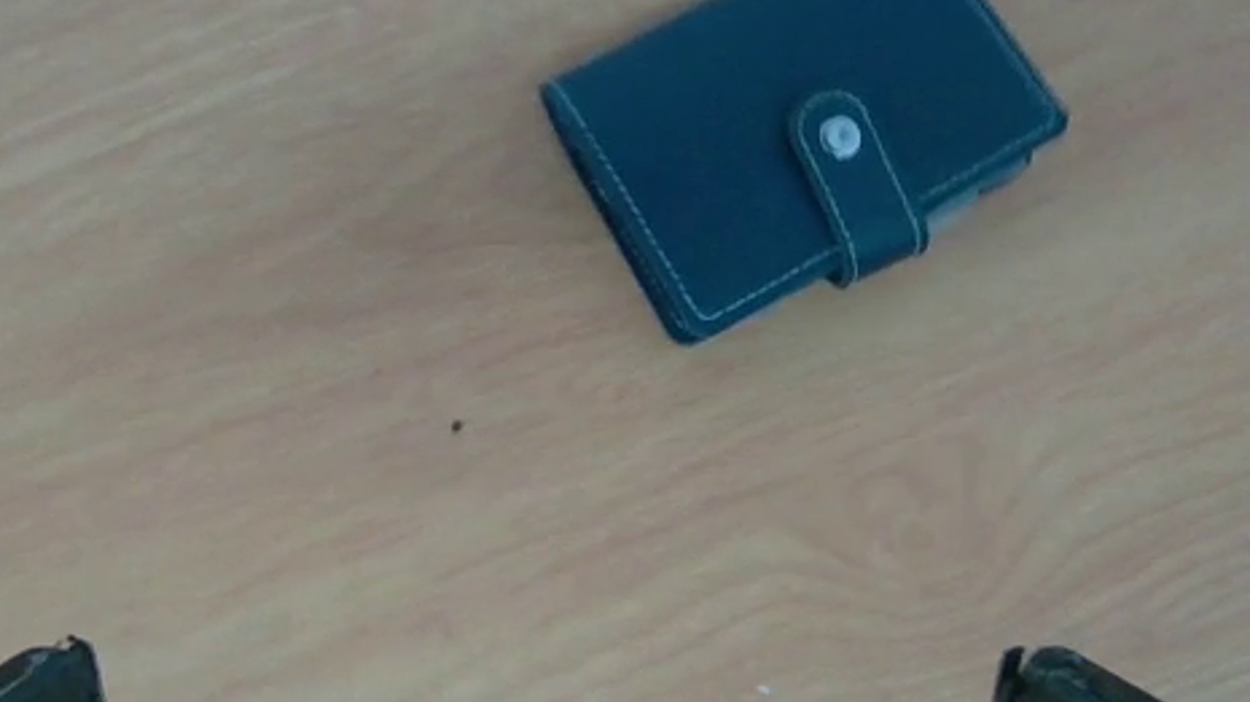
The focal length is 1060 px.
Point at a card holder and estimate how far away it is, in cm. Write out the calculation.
Pixel: (783, 138)
Opposite edges: (613, 230), (1005, 27)
Size in pixels = √((1005 − 613)² + (230 − 27)²) = 441 px
Real size ≈ 10.7 cm
Distance from the camera = focal length × real size / size in pixels = 1060 × 10.7 / 441 = 25.7 cm
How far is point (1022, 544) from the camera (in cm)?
24.9
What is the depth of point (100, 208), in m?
0.28
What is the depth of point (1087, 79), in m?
0.27
